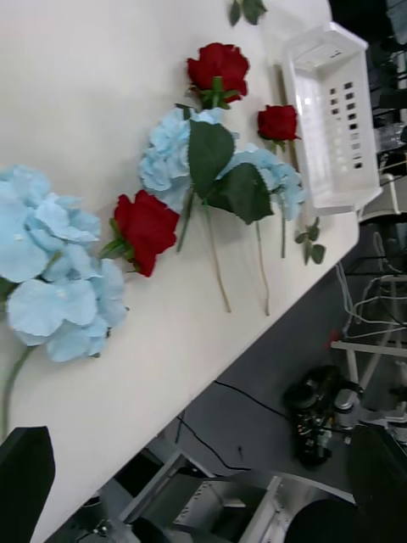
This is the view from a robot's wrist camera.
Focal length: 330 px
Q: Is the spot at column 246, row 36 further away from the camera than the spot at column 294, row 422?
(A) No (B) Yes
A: A
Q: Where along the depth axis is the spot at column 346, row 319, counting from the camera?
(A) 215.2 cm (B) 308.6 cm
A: B
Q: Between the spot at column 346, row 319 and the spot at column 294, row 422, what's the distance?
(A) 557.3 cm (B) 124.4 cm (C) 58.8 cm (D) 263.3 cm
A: B
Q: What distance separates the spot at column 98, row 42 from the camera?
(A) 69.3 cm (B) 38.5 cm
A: B
